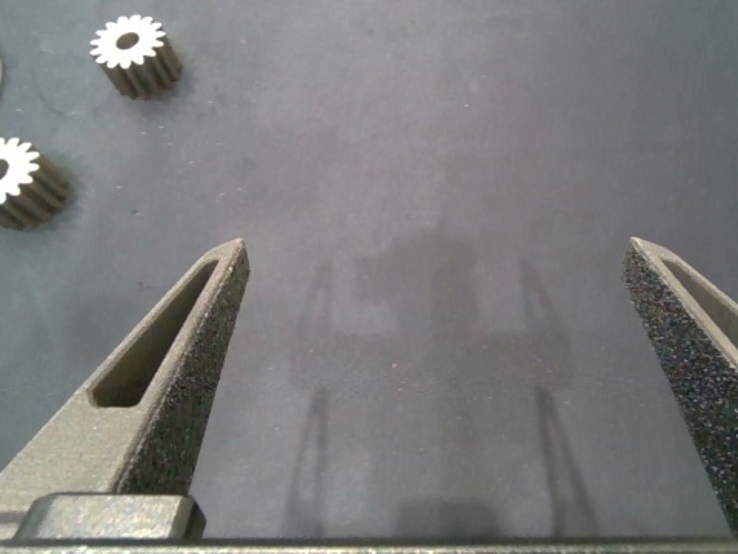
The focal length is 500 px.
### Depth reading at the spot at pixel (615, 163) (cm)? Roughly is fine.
27cm, roughly.

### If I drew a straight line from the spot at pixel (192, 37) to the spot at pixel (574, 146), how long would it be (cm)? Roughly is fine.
Straight line: 25cm.

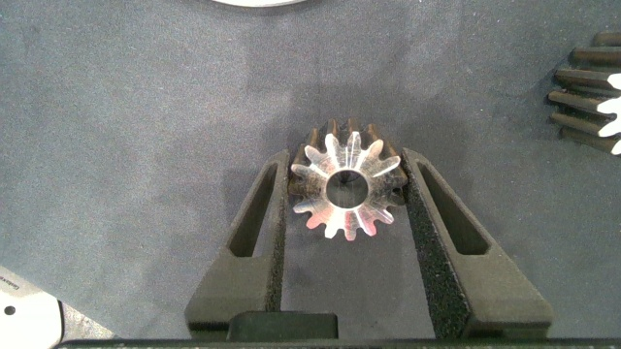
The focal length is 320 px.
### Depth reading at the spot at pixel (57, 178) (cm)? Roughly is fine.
15cm, roughly.

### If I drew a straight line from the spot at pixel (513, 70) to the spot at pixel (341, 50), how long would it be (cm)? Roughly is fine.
Straight line: 6cm.

